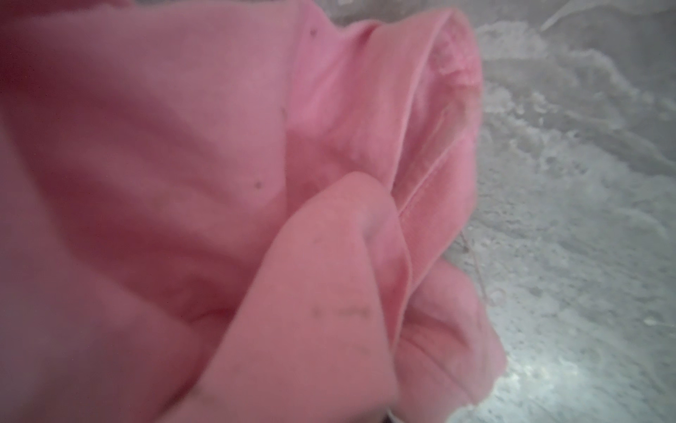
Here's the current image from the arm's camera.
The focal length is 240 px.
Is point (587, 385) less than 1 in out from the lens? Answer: No.
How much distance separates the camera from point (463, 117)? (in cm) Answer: 7.9 cm from the camera.
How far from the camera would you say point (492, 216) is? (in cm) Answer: Looks like 8.8 cm.
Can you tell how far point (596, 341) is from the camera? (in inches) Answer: Roughly 3.4 in.
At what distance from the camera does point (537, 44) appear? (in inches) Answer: About 3.2 in.
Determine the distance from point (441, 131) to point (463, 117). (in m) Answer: 0.008 m
